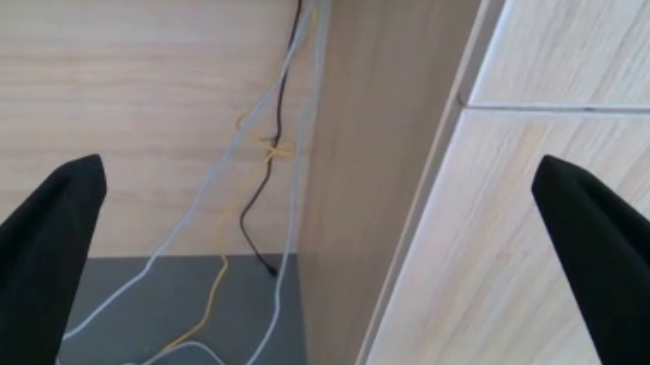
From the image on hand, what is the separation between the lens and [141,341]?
1133mm

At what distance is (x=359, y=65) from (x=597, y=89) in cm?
32.6

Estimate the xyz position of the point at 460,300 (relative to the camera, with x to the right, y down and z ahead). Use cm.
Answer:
(13.9, 12.4, 60.4)

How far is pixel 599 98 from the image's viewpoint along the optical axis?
42.7 cm

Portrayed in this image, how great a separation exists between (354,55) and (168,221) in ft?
2.09

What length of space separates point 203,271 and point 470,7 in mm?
976

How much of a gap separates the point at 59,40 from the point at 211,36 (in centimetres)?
23.8

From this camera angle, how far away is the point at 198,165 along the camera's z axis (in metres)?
1.09

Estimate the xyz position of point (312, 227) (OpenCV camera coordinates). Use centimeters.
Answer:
(-2.2, 8.6, 105.4)

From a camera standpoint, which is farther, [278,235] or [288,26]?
[278,235]

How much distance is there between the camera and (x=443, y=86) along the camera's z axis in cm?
44.0

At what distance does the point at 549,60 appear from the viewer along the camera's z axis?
1.309 ft

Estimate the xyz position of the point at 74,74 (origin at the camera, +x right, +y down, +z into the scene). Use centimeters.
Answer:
(-40.9, -17.5, 93.0)

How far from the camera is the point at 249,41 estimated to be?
923 mm

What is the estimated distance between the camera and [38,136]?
1009 millimetres

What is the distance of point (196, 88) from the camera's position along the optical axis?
38.38 inches

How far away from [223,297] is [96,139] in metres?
0.42

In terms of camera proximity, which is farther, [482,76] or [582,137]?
[582,137]

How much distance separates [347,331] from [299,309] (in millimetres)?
455

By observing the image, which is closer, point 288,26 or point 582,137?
point 582,137

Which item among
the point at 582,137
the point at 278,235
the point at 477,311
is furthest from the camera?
the point at 278,235

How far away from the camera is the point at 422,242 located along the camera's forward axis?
20.80 inches

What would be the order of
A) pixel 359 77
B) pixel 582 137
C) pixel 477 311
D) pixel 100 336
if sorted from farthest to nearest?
pixel 100 336 → pixel 359 77 → pixel 477 311 → pixel 582 137
